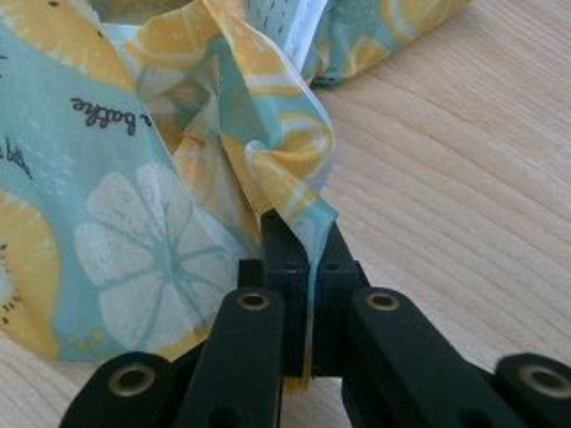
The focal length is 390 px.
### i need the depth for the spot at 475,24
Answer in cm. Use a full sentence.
The distance between the camera and the spot at 475,24 comes out to 15.5 centimetres.

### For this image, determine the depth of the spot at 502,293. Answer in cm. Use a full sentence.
In this image, the depth of the spot at 502,293 is roughly 11.9 centimetres.

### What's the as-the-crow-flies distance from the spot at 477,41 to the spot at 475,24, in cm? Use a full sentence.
The actual distance between the spot at 477,41 and the spot at 475,24 is close to 0.9 centimetres.

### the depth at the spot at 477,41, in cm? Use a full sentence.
The spot at 477,41 appears at a camera distance of 15.2 centimetres.

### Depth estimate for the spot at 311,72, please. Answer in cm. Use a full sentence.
The spot at 311,72 lies at roughly 13.1 centimetres from the camera.

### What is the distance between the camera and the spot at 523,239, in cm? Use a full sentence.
The picture puts the spot at 523,239 at a depth of 12.6 centimetres.

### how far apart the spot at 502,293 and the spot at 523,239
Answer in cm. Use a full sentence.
The straight-line distance between the spot at 502,293 and the spot at 523,239 is 2.0 centimetres.

